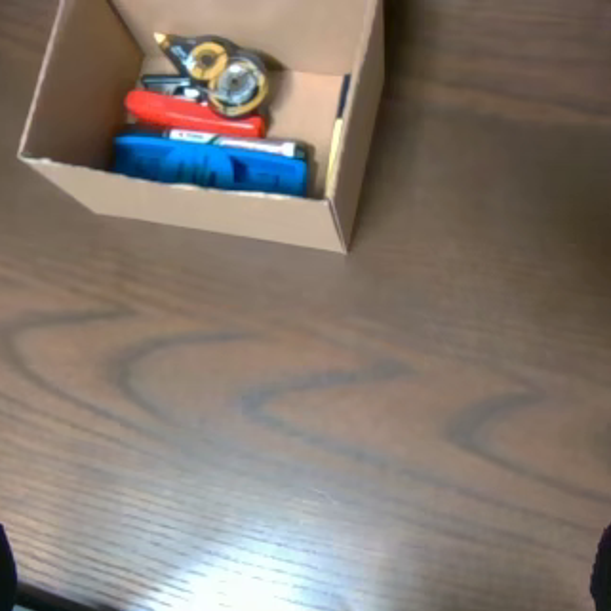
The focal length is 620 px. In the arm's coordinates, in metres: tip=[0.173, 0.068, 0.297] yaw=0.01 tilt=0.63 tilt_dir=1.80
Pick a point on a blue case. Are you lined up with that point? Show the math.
Blue case: at (153, 158)
Where the gripper would land if lowered straight down: (376, 480)
Error right in the image ≈ -0.149 m
Error up in the image ≈ 0.218 m
Image right, in the arm's axes = (cos(yaw), sin(yaw)) = (cos(0.01), sin(0.01)) = (1.000, 0.010)
Image up, in the arm's axes = (-sin(yaw), cos(yaw)) = (-0.010, 1.000)
Move = error right · image right + error up · image up = -0.149 · (1.000, 0.010) + 0.218 · (-0.010, 1.000) = (-0.151, 0.217) m
Target = tip + move = (0.173, 0.068) + (-0.151, 0.217) = (0.022, 0.285) m
Length of the move = √((-0.151)² + 0.217²) = 0.264 m
Lined up (within 0.02 m)? 0.264 ≥ 0.02, so no
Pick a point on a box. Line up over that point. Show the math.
Box: at (316, 37)
Where the gripper would land if lowered straight down: (376, 480)
Error right in the image ≈ -0.031 m
Error up in the image ≈ 0.287 m
Image right, in the arm's axes = (cos(yaw), sin(yaw)) = (cos(0.01), sin(0.01)) = (1.000, 0.010)
Image up, in the arm's axes = (-sin(yaw), cos(yaw)) = (-0.010, 1.000)
Move = error right · image right + error up · image up = -0.031 · (1.000, 0.010) + 0.287 · (-0.010, 1.000) = (-0.034, 0.287) m
Target = tip + move = (0.173, 0.068) + (-0.034, 0.287) = (0.139, 0.355) m
Length of the move = √((-0.034)² + 0.287²) = 0.289 m
Lined up to begin with (within 0.02 m)? 0.289 ≥ 0.02, so no
